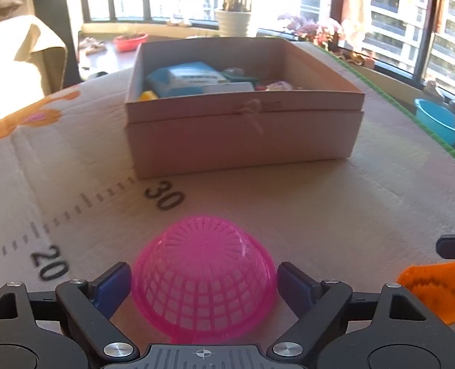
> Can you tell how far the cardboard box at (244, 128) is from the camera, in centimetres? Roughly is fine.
21
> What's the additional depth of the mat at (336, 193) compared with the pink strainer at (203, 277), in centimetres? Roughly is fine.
11
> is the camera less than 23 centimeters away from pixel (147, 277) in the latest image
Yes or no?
Yes.
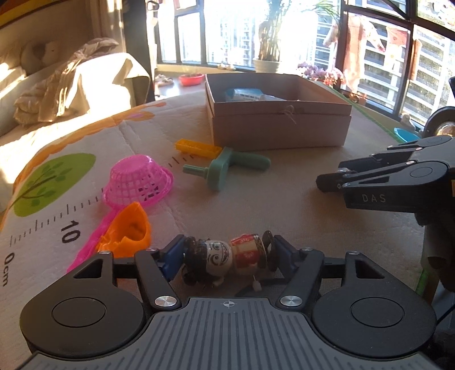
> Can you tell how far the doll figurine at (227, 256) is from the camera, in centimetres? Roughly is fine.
13
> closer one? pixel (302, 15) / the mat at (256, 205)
mat at (256, 205)
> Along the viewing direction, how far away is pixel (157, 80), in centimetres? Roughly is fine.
289
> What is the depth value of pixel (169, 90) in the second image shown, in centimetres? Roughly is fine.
254
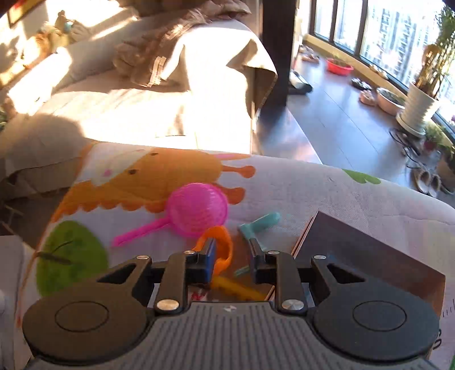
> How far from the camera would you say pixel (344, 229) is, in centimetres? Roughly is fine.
19
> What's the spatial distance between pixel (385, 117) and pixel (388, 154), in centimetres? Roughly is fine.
57
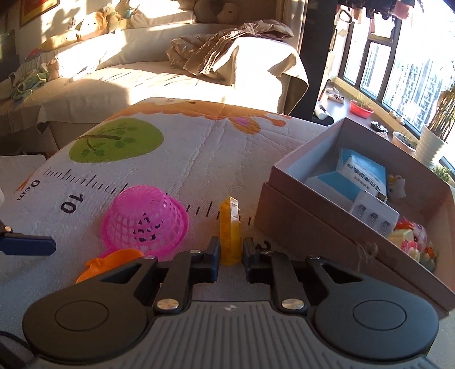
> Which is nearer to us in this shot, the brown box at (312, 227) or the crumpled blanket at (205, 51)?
brown box
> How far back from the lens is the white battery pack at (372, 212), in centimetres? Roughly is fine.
16
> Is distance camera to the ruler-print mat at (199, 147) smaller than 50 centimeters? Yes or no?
Yes.
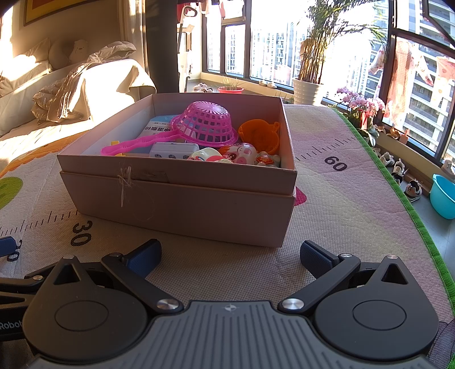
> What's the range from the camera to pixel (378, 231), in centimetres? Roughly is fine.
16
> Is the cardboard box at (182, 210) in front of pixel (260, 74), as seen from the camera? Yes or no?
Yes.
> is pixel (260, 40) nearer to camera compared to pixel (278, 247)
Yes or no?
No.
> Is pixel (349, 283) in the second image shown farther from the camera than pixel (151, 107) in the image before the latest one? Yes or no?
No.
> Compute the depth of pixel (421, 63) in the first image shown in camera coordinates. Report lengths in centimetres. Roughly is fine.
150
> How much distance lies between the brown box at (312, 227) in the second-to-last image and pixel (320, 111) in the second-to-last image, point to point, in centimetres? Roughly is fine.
187
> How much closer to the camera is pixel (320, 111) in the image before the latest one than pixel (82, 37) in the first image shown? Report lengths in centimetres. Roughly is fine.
142
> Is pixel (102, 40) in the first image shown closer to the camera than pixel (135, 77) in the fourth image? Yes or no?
No.
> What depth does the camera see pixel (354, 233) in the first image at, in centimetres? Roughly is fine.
19
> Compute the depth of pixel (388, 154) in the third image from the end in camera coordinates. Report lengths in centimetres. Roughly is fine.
113
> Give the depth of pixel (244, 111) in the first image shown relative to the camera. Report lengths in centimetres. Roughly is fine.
20
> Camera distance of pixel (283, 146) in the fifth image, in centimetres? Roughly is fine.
19
